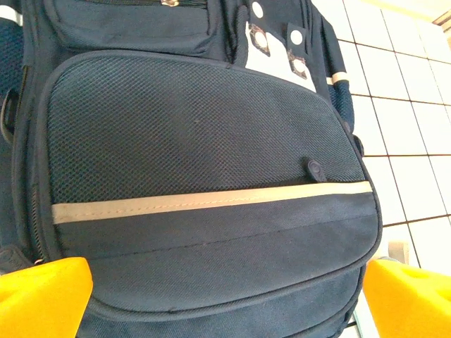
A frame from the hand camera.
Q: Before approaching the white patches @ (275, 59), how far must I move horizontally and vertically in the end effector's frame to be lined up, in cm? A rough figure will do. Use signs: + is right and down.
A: [4, -5]
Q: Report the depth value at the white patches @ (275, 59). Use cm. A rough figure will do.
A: 25
